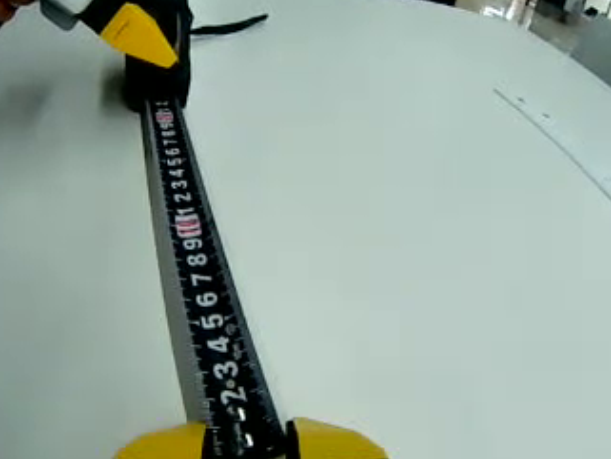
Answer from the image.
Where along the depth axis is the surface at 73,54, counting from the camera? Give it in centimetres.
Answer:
about 32.2 cm
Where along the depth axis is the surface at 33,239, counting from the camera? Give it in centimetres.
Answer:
about 16.5 cm
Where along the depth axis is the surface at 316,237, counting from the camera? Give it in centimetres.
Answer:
about 19.9 cm
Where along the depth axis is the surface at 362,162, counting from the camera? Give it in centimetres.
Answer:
about 25.2 cm
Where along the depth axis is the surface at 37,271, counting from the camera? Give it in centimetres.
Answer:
about 15.3 cm
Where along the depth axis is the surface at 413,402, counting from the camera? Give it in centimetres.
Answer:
about 14.6 cm
